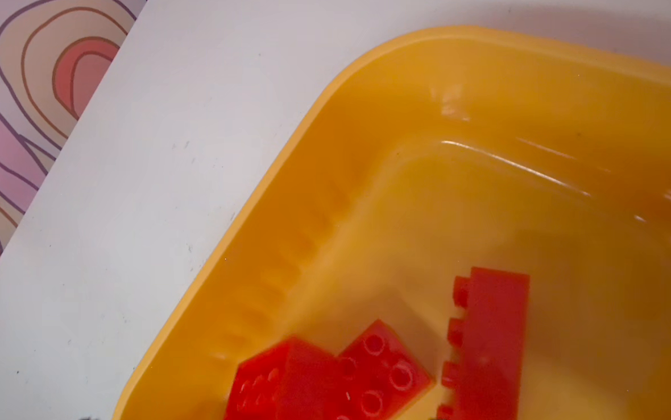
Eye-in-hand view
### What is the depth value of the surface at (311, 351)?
17.3 cm

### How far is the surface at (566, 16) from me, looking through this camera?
22.6 cm

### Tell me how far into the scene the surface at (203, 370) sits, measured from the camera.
18.8 cm

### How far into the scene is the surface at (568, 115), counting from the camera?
16.6 cm

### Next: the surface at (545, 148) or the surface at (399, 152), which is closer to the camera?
the surface at (545, 148)

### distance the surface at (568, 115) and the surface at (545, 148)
2.3 cm

